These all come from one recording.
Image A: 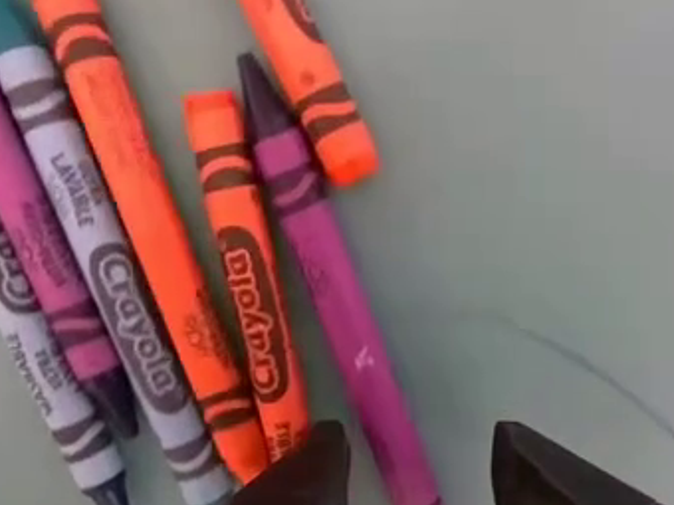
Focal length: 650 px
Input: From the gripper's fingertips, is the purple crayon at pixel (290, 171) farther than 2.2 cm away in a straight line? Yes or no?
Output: Yes
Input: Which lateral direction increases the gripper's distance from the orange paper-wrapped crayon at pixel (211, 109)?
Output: right
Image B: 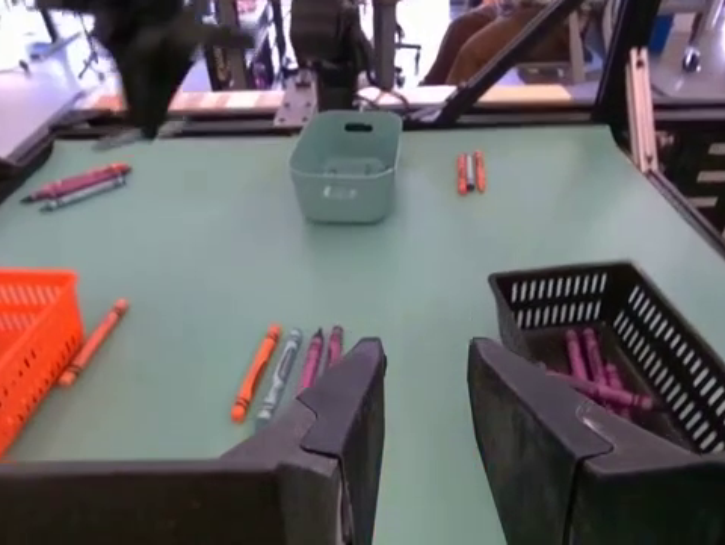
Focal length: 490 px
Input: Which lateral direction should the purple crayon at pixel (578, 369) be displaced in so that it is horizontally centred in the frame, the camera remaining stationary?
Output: left
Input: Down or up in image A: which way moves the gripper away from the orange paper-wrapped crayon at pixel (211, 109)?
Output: down
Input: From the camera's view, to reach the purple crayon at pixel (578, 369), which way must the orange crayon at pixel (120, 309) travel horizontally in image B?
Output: right
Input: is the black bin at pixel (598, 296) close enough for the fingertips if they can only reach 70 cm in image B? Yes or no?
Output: Yes
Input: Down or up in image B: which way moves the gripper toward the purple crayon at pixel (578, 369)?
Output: down
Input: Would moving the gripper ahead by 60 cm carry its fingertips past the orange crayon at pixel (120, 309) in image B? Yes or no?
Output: Yes
